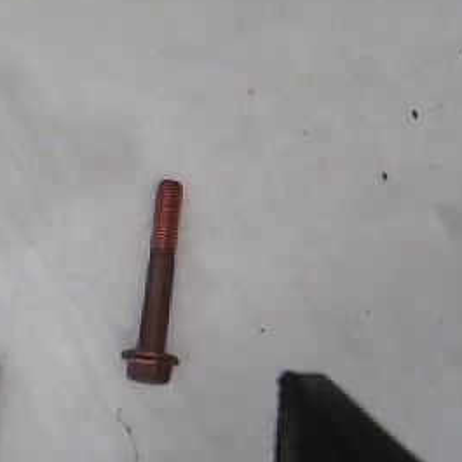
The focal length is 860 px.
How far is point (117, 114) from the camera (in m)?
0.326
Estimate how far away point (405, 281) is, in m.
0.338
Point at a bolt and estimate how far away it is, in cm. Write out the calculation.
Position in the image: (150, 363)
Edges: (150, 382), (153, 215)
Span in pixels = sqrt((153 - 150)**2 + (382 - 215)**2) = 167 px
Physical span ~ 6.2 cm
Depth = focal length * physical span / span in pixels = 860 * 6.2 / 167 = 31.9 cm
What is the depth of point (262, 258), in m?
0.327
